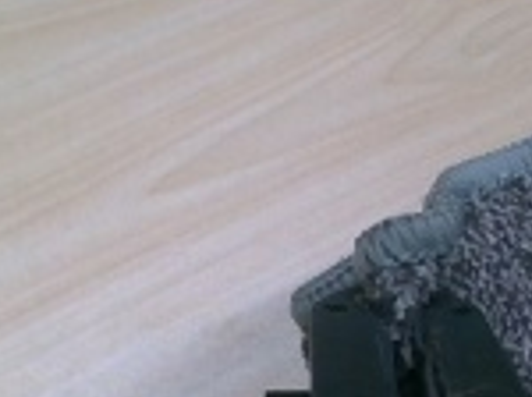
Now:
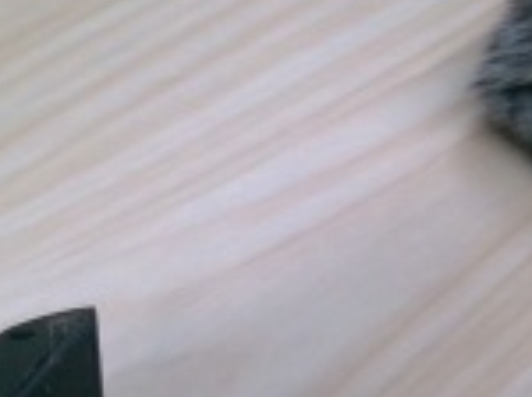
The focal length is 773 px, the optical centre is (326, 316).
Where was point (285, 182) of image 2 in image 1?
out of view
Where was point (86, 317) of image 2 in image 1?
on the gripper
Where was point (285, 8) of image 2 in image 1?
out of view
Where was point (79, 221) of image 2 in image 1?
out of view
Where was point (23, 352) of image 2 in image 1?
on the gripper
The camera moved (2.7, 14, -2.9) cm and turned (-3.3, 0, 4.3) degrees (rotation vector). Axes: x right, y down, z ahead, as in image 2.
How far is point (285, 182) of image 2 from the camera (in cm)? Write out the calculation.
In image 1: out of view, so can't triangulate
Depth ~ 15.0 cm
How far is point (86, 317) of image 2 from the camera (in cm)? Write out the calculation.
In image 1: it moves with the camera, so can't triangulate
Depth ~ 9.2 cm
